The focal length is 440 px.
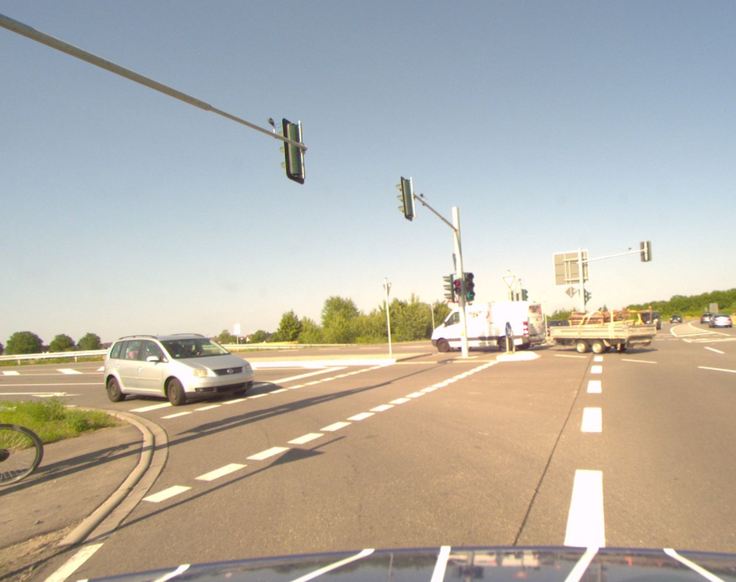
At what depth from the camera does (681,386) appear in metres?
8.30

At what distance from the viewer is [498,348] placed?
64.0ft

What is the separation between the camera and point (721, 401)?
6568 mm

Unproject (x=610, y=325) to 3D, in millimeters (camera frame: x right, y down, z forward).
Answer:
(9164, 1247, 14979)

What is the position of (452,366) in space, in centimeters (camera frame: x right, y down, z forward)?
(310, 268, 1507)

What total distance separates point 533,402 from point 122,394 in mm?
9856

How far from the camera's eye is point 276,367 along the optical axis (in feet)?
64.2

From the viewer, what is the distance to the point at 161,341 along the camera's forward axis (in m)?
11.9

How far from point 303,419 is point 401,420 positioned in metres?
2.00

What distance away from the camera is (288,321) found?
49.5 meters

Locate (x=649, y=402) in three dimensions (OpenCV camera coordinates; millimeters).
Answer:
(5193, 2022, 7096)

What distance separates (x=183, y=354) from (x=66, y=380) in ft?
38.9

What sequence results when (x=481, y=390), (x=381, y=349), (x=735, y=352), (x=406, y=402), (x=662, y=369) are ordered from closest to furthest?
1. (x=406, y=402)
2. (x=481, y=390)
3. (x=662, y=369)
4. (x=735, y=352)
5. (x=381, y=349)

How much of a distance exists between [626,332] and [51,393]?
20146mm

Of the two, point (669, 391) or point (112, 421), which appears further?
point (112, 421)

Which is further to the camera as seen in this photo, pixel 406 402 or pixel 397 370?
pixel 397 370

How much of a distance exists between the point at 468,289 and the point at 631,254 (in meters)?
16.0

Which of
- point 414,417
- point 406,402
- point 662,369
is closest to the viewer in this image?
point 414,417

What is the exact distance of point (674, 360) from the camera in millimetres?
12451

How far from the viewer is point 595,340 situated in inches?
592

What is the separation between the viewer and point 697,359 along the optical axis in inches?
486

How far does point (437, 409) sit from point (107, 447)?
5.39 metres
